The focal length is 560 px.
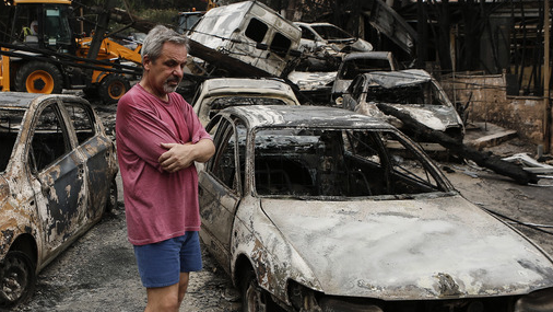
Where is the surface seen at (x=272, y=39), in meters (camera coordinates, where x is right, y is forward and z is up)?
(-0.12, 16.03, 3.31)

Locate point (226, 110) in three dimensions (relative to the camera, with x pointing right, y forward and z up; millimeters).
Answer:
(-460, 5138, 424)

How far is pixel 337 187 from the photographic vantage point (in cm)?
489

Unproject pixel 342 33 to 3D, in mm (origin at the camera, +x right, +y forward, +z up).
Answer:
(2559, 22566, 4846)

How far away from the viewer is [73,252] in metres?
5.23

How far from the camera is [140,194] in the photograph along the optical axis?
2617 millimetres

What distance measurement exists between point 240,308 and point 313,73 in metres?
12.1

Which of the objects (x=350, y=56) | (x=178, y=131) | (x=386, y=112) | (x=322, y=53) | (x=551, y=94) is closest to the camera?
(x=178, y=131)

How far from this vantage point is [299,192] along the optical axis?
15.9ft

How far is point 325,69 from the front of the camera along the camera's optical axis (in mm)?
17531

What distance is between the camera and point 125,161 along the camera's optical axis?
2.66 meters

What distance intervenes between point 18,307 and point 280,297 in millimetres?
2074

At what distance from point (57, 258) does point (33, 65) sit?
11.3 m

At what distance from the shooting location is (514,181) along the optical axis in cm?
922

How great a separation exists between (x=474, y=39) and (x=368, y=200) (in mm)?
16442

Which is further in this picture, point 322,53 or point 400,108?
point 322,53

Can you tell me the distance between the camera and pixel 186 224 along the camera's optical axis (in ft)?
9.01

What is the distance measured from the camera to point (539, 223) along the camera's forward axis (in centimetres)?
707

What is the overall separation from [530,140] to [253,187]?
9047mm

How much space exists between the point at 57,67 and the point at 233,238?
12965mm

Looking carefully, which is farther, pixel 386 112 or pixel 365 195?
pixel 386 112

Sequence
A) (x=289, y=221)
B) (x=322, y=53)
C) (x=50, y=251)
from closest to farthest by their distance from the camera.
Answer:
(x=289, y=221), (x=50, y=251), (x=322, y=53)

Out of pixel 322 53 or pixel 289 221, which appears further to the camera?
pixel 322 53
